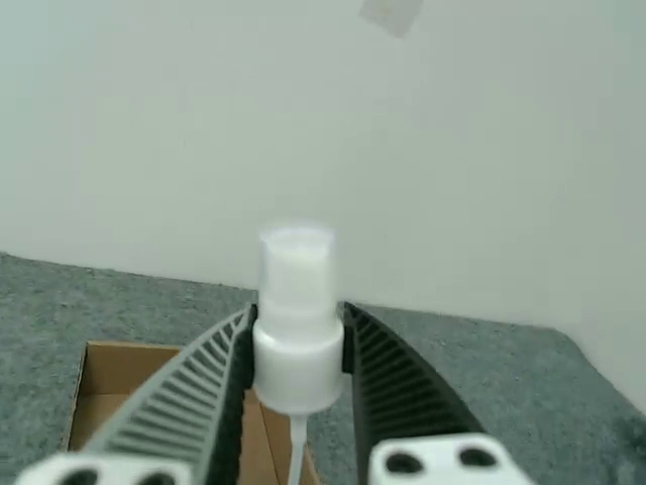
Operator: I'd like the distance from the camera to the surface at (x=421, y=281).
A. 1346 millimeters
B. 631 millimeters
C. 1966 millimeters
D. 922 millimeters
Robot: B
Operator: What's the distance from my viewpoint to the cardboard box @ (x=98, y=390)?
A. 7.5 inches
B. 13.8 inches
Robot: B
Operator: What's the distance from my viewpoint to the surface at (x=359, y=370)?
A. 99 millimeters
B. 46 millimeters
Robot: A
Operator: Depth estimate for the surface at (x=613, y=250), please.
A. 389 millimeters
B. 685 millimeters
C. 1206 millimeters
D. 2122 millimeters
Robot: B
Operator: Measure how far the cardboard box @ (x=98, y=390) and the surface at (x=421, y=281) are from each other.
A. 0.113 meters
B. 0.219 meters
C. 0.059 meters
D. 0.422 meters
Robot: D
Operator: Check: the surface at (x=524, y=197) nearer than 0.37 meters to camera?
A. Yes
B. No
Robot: B
